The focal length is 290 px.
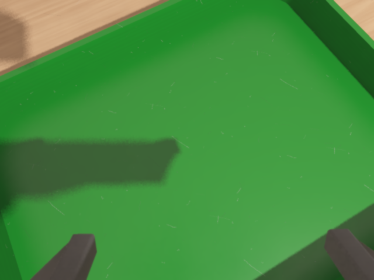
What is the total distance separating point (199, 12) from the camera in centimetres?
26.2

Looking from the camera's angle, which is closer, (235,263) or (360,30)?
(235,263)

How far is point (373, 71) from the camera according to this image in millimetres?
226

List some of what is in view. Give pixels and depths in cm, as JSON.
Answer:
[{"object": "tray", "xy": [193, 144], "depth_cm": 22.7}]

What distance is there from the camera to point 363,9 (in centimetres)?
27.2

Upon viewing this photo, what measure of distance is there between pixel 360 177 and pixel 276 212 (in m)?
0.070

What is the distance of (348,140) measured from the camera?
22.4 centimetres

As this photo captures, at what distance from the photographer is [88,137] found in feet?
0.761

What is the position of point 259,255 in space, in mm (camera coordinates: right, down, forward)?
(50, 80, 197)

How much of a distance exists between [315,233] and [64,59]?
230mm

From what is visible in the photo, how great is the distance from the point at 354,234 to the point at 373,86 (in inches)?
4.71

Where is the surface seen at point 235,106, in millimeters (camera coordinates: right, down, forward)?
(40, -28, 238)

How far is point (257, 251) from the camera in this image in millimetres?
198

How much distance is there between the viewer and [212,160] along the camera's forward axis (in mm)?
222

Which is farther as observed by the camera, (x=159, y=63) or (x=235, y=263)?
(x=159, y=63)

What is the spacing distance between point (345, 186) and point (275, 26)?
154 millimetres

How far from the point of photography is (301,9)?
0.263 meters

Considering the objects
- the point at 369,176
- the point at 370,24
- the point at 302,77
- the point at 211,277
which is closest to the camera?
the point at 211,277
